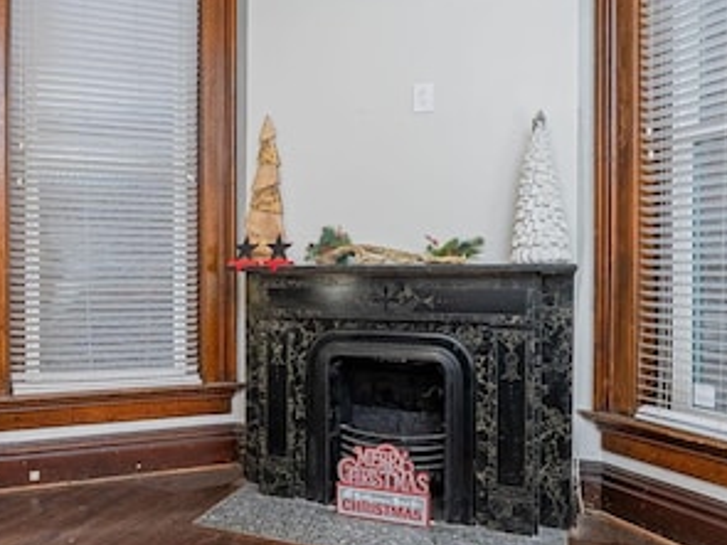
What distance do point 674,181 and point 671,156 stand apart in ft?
0.30

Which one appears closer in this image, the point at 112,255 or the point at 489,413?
the point at 489,413

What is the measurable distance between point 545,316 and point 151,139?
75.8 inches

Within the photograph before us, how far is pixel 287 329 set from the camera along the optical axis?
8.95 feet

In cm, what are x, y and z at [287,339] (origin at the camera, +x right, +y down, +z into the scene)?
(-34, 28, 273)

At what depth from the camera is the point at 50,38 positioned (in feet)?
9.20

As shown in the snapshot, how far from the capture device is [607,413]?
2.69 metres

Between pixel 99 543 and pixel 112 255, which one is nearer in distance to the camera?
pixel 99 543

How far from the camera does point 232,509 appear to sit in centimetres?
255

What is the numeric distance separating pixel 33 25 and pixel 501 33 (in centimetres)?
203

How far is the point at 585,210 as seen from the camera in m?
2.75

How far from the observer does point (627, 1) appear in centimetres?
267

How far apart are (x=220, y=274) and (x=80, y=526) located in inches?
51.1

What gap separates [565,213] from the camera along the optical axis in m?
2.58

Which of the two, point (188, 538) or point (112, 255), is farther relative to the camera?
point (112, 255)

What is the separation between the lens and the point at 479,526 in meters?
2.48

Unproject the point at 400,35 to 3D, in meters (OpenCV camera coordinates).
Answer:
(0.14, -1.01, 2.84)

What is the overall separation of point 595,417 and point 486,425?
1.61 feet

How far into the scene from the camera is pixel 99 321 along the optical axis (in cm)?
290

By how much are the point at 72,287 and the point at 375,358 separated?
142 centimetres

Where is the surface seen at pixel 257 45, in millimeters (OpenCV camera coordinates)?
(-513, -1056, 3012)
